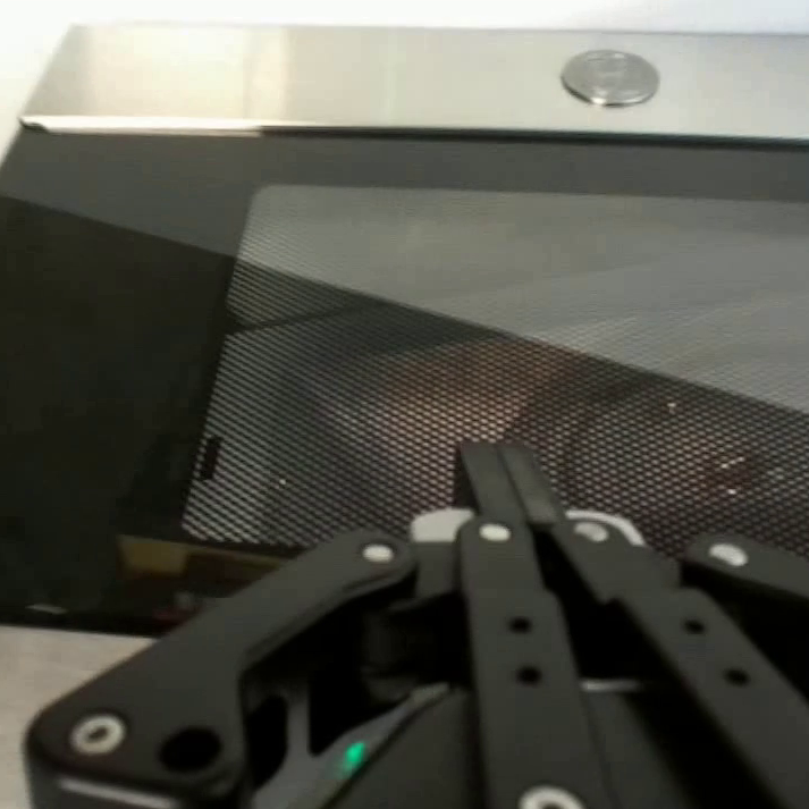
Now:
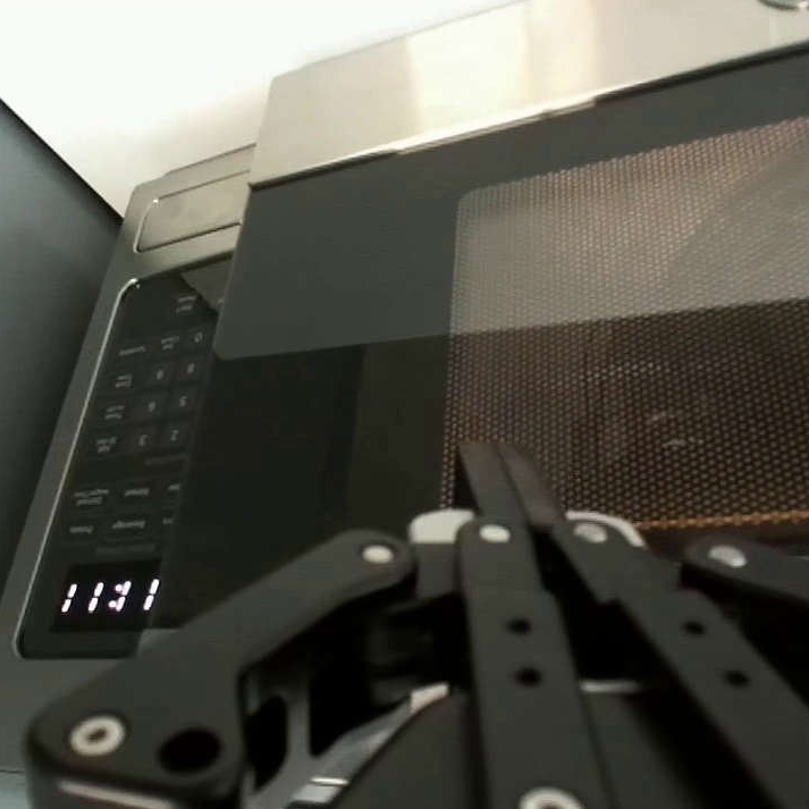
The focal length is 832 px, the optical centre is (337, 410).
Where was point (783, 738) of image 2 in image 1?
on the gripper
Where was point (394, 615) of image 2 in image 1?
on the gripper
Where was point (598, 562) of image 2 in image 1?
on the gripper
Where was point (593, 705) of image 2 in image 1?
on the gripper
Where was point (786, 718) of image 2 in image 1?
on the gripper
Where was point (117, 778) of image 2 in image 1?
on the gripper
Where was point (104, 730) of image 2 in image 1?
on the gripper
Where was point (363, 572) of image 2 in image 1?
on the gripper
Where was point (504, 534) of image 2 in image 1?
on the gripper
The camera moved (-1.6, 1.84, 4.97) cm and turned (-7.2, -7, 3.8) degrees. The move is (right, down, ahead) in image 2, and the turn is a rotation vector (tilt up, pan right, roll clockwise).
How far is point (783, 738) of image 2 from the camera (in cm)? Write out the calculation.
Same point in image 1: it moves with the camera, so can't triangulate
Depth by eye ≈ 7.6 cm
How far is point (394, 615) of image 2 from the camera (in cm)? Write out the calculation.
Same point in image 1: it moves with the camera, so can't triangulate
Depth by eye ≈ 11.9 cm
